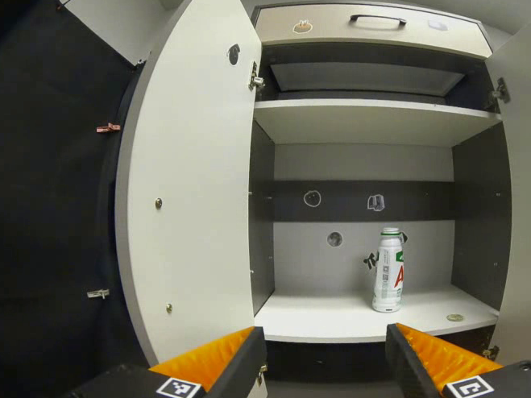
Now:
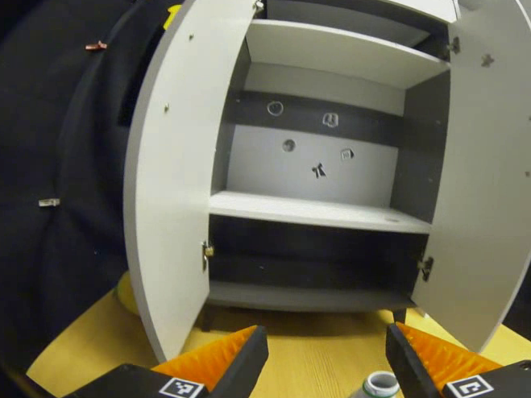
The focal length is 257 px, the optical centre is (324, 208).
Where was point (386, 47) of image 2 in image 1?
[422, 112]
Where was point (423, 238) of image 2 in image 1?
[488, 329]
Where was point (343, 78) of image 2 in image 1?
[380, 148]
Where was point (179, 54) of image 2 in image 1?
[149, 236]
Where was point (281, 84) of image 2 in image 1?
[313, 167]
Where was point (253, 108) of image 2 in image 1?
[289, 201]
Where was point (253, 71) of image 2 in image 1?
[279, 156]
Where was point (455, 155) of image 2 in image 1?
[522, 242]
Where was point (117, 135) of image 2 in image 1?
hidden
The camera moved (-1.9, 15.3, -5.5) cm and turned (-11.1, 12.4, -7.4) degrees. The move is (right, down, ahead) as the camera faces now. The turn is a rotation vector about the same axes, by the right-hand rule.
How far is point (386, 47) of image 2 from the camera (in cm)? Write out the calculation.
Same point in image 1: (422, 112)
Lens distortion: too large to triangulate
Depth ≈ 47.0 cm
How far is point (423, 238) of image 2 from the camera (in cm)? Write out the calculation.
Same point in image 1: (488, 329)
Lens distortion: too large to triangulate
Depth ≈ 55.7 cm
